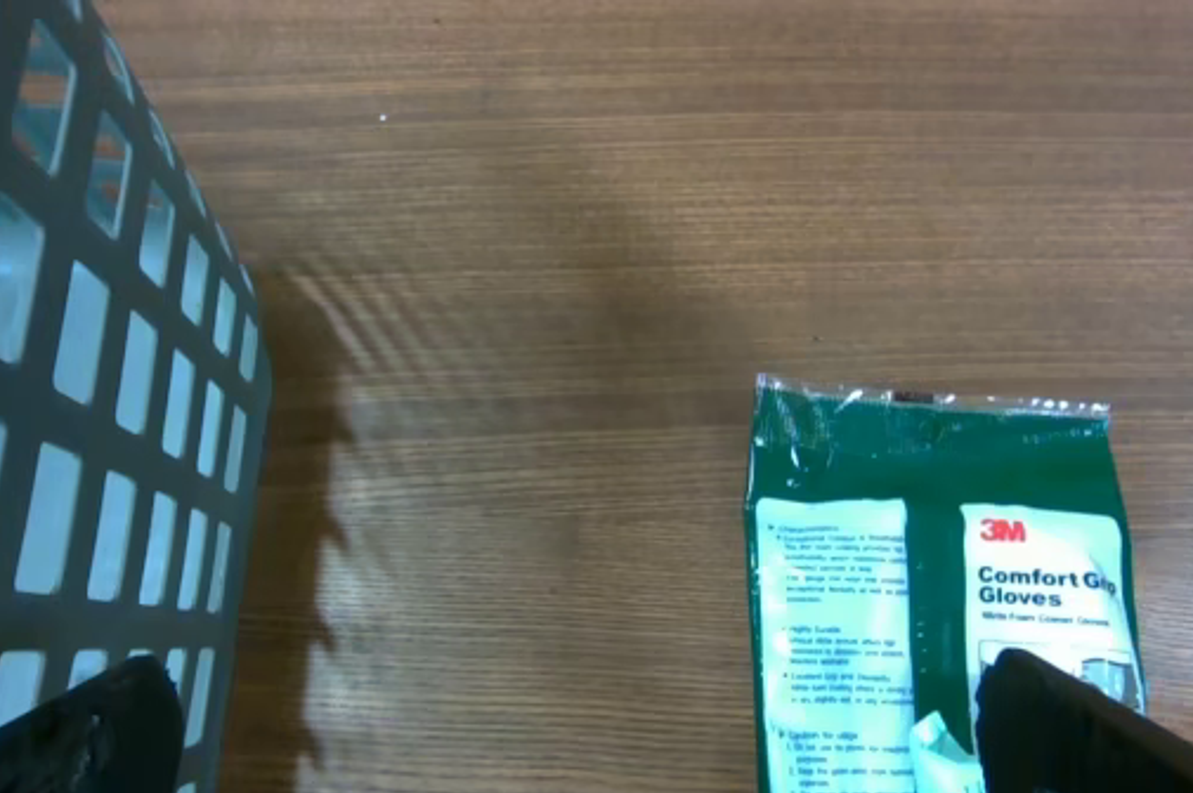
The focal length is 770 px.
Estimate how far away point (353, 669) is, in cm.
26.9
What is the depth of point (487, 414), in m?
0.295
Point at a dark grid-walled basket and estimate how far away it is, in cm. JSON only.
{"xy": [46, 364], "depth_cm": 14.2}
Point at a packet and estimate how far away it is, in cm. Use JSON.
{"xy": [939, 541], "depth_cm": 26.6}
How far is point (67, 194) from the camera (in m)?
0.149
